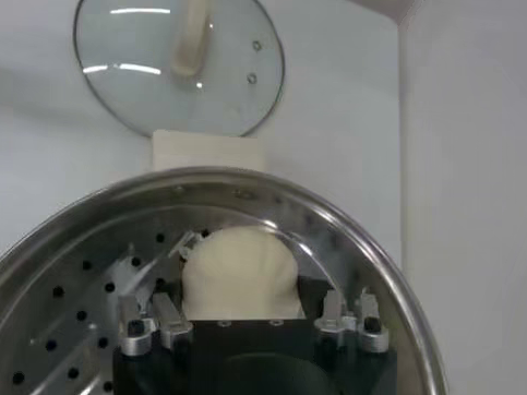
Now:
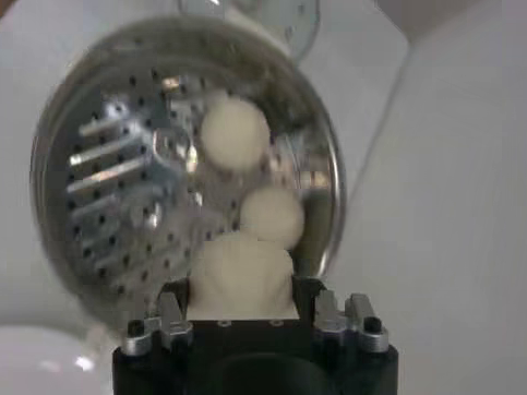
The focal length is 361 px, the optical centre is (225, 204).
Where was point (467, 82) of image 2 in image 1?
[500, 52]
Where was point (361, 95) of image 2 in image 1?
[366, 112]
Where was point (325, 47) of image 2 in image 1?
[302, 76]
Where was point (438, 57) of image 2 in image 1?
[441, 31]
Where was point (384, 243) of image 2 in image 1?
[479, 302]
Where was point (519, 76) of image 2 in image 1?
out of view
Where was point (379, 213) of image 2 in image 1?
[451, 257]
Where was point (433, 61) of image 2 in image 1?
[438, 38]
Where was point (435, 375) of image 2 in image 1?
out of view
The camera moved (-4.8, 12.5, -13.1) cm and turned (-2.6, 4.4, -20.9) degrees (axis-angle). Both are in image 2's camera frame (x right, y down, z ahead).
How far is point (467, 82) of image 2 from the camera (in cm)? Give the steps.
Match in image 1: (500, 52)
Lens distortion: small
Corrected for the turn = (500, 52) rotated by (2.6, -4.4, 20.9) degrees = (499, 142)
Disparity in y = 142 - 82 = 60 px
Pixels from centre = 142 - 204 = -62 px
Depth = (focal length * move down - pixels from centre * move ahead) / disparity = (361 * 12.5 - (-62) * (-13.1)) / 60 = (4512.5 - 812.2) / 60 = 3700.3 / 60 = 61.7 cm
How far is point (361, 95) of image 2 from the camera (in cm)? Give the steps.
Match in image 1: (366, 112)
Lens distortion: small
Corrected for the turn = (366, 112) rotated by (2.6, -4.4, 20.9) degrees = (362, 148)
Disparity in y = 148 - 95 = 53 px
Pixels from centre = 148 - 204 = -56 px
Depth = (focal length * move down - pixels from centre * move ahead) / disparity = (361 * 12.5 - (-56) * (-13.1)) / 53 = (4512.5 - 733.6) / 53 = 3778.9 / 53 = 71.3 cm
